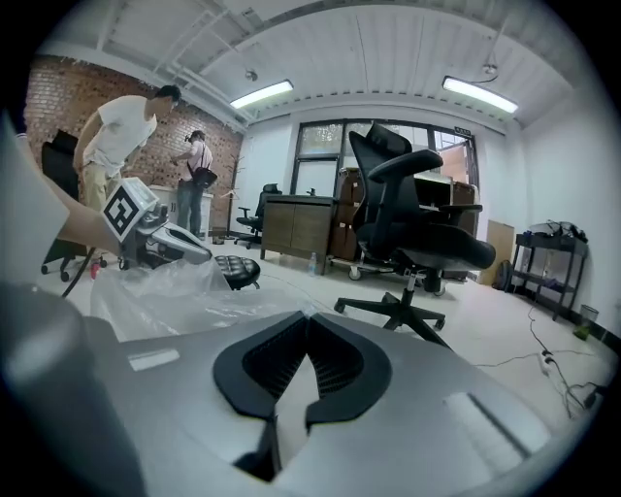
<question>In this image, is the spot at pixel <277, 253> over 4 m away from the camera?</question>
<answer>No</answer>
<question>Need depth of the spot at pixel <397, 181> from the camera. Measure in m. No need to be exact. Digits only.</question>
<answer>0.4</answer>
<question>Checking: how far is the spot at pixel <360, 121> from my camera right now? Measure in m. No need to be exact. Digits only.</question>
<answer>2.2</answer>
